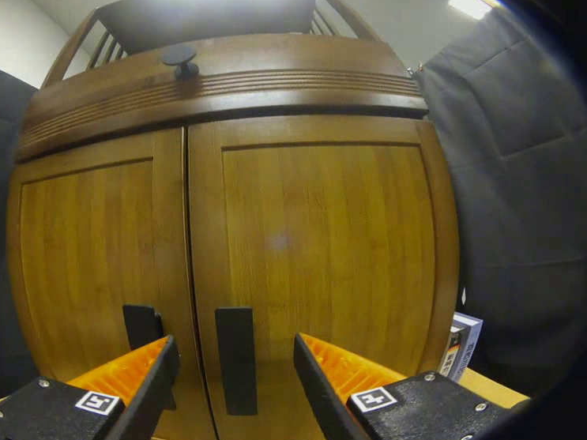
1. From the camera, how far is the black knob at (181, 58), in millimetres? Roughly is fine. It may not be in the frame, in which case answer 'missing'.
202 millimetres
